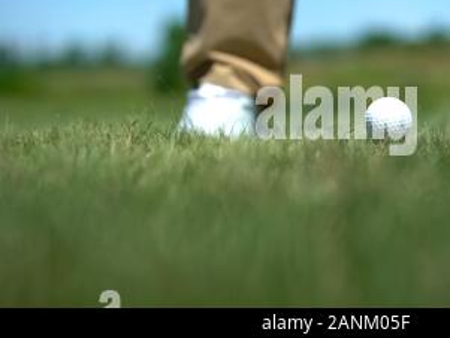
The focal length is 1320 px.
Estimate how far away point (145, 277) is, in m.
0.773
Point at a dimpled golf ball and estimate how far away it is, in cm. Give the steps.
Position in the image: (387, 118)
Opposite edges: (365, 123), (411, 115)
Span in pixels = √((411 − 365)² + (123 − 115)²) = 47 px
Actual span ≈ 4.3 cm
Distance from the camera = focal length × actual span / span in pixels = 1320 × 4.3 / 47 = 120.8 cm
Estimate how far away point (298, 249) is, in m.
0.793
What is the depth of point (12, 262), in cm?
79.3
